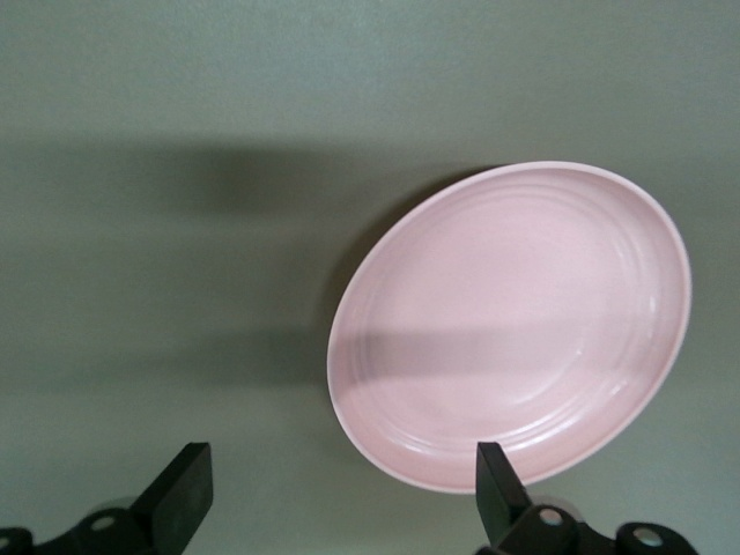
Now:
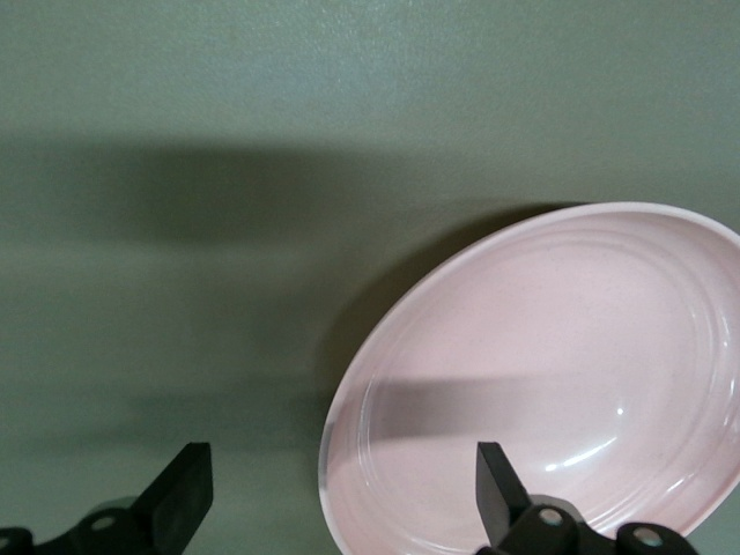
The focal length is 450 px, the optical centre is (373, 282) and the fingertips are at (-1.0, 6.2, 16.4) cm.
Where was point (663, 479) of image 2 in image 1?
[608, 381]
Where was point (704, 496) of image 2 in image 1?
[640, 392]
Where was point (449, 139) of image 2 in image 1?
[417, 119]
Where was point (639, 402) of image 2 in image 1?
[585, 324]
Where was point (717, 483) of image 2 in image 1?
[649, 381]
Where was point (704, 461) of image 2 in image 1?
[640, 362]
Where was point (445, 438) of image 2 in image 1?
[429, 376]
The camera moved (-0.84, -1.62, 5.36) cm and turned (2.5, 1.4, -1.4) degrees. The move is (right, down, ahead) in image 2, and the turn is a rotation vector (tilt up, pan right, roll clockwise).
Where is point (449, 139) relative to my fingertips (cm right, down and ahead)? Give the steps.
In image 1: (417, 119)
Lens distortion: small
With the camera's turn undone = (417, 119) rotated by (-2.5, -1.4, 1.4) degrees = (409, 142)
Shift in x = 409 − 449 = -40 px
Pixels from centre = 409 − 373 = 36 px
Depth = (focal length × move right − pixels from centre × move ahead) / shift = (450 × (-0.84) − 36 × 5.36) / (-40) = (-378 − 192.96) / (-40) = -570.96 / (-40) = 14.3 cm
Right of the camera = (x − centre x) × depth / focal length = (449 − 373) × 14.3 / 450 = 2.4 cm
Down from the camera = (y − centre y) × depth / focal length = (139 − 282) × 14.3 / 450 = -4.5 cm
From the fingertips = (right, down, depth) − fingertips = (2.4, -4.5, 14.3) − (-1.0, 6.2, 16.4) = (3.4, -10.7, -2.1) cm
If I closed now, would that point be between the fingertips? no
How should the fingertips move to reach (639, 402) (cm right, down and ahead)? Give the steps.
In image 1: (585, 324)
Lens distortion: small
With the camera's turn undone = (585, 324) rotated by (-2.5, -1.4, 1.4) degrees = (571, 348)
Shift in x = 571 − 639 = -68 px
Pixels from centre = 571 − 373 = 198 px
Depth = (focal length × move right − pixels from centre × move ahead) / shift = (450 × (-0.84) − 198 × 5.36) / (-68) = (-378 − 1061.28) / (-68) = -1439.28 / (-68) = 21.2 cm
Right of the camera ≈ 12.7 cm
Down from the camera ≈ 5.7 cm
From the fingertips = (right, down, depth) − fingertips = (12.7, 5.7, 21.2) − (-1.0, 6.2, 16.4) = (13.7, -0.5, 4.8) cm
If I closed now, would that point be between the fingertips? no
